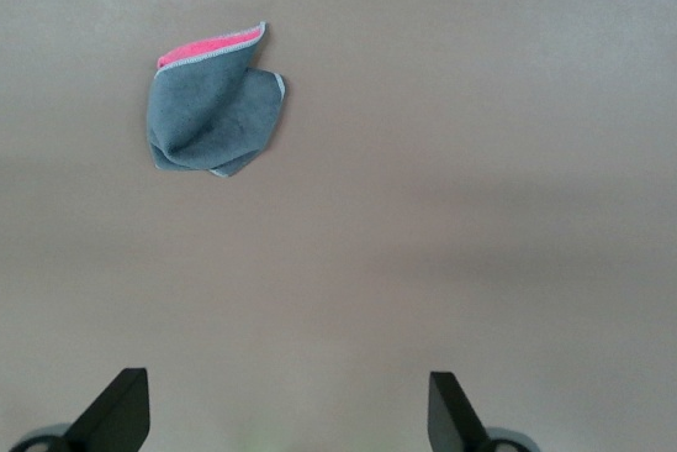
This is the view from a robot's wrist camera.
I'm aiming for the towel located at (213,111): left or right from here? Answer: left
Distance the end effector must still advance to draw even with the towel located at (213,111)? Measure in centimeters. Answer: 38.1 centimeters
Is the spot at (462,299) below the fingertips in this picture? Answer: no
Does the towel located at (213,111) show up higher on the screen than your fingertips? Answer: yes
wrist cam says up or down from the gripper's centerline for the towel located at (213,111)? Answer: up
